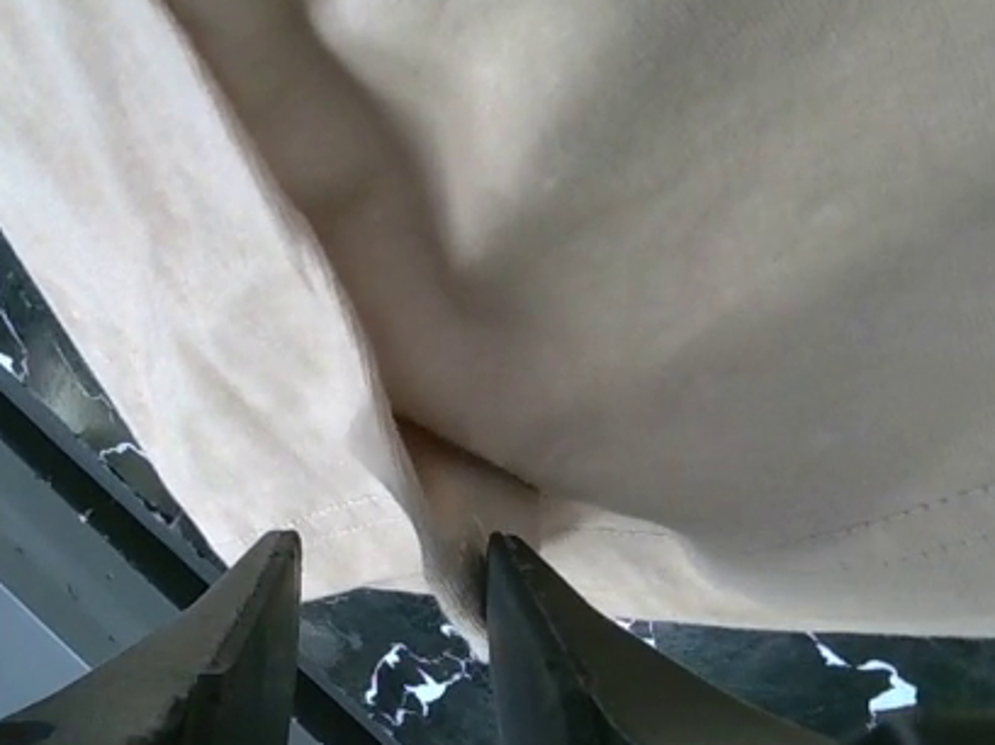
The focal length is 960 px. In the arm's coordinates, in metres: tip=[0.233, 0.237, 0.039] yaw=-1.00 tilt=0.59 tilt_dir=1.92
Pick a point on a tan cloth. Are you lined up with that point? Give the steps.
Tan cloth: pixel (636, 193)
Going straight down, the gripper lands at: (439, 488)
Gap right in the picture: about 0.019 m
Gap up in the picture: about 0.053 m
Picture right, in the arm's axes = (cos(yaw), sin(yaw)) = (cos(-1.00), sin(-1.00)) = (0.540, -0.841)
Picture up, in the arm's axes = (-sin(yaw), cos(yaw)) = (0.841, 0.540)
Move = gap right * picture right + gap up * picture up = 0.019 * (0.540, -0.841) + 0.053 * (0.841, 0.540) = (0.055, 0.013) m
Target = tip + move = (0.233, 0.237) + (0.055, 0.013) = (0.288, 0.250) m
Length of the move = sqrt(0.055^2 + 0.013^2) = 0.057 m
Lined up (within 0.02 m)? 0.057 >= 0.02, so no
